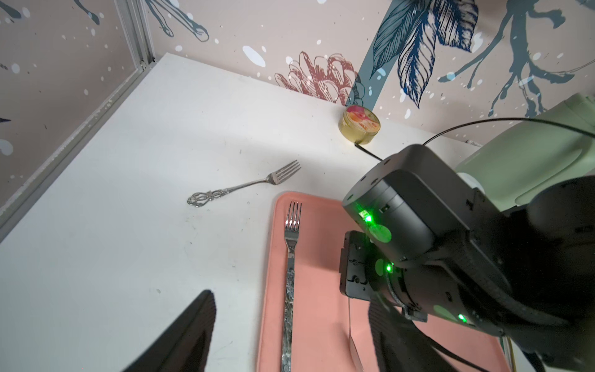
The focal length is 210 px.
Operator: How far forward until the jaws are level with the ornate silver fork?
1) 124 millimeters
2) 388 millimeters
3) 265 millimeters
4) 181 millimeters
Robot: 3)
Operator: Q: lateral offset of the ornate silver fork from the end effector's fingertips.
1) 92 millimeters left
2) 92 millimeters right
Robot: 1)
